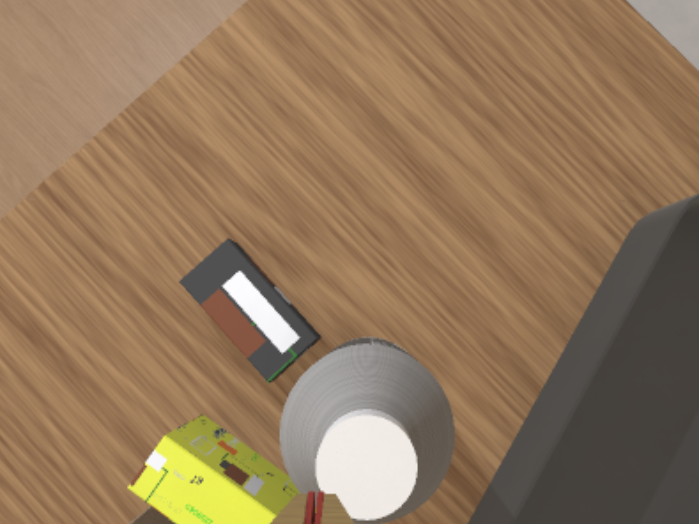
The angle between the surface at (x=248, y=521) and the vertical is 90°.
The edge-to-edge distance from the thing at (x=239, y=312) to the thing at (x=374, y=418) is 0.9 centimeters.
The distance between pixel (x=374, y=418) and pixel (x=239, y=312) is 17.3 centimeters.
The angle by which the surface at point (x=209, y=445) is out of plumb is 0°.
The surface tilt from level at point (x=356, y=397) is 60°.
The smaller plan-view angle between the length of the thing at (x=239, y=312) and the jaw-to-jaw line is 48°.
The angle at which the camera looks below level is 84°.
